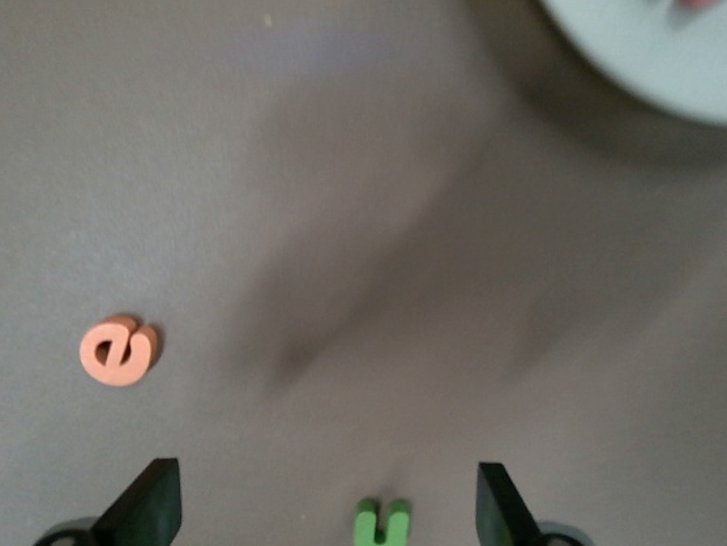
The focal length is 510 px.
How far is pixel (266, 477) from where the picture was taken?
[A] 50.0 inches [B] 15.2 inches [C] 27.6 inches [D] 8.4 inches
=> D
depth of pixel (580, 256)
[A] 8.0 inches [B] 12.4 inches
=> A
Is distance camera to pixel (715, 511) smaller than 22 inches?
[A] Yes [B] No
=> A
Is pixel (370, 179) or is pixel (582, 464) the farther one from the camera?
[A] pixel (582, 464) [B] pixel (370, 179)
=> A
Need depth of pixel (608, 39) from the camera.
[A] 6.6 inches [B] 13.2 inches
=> A
